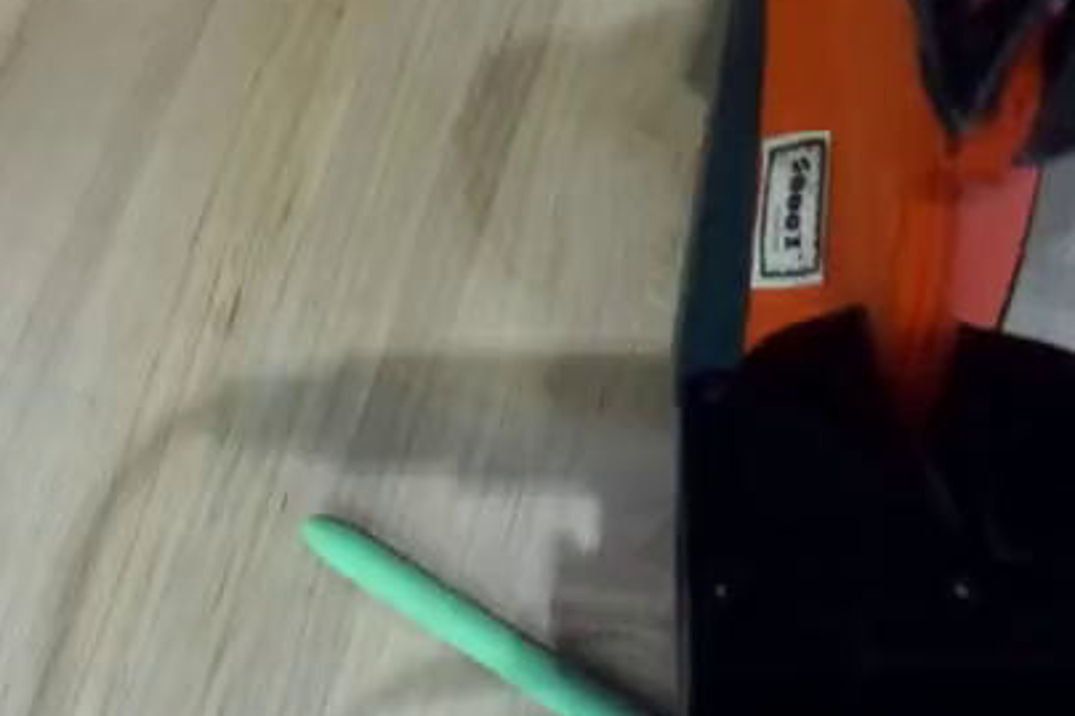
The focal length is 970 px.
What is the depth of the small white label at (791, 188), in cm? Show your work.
Real span ≈ 3.2 cm
Edges: (785, 285), (795, 133)
Apparent span = √((795 − 785)² + (285 − 133)²) = 152 px
Distance = focal length × real span ÷ apparent span = 970 × 3.2 ÷ 152 = 20.4 cm
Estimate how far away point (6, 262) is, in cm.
24.9
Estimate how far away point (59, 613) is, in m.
0.23
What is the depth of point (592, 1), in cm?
27.9
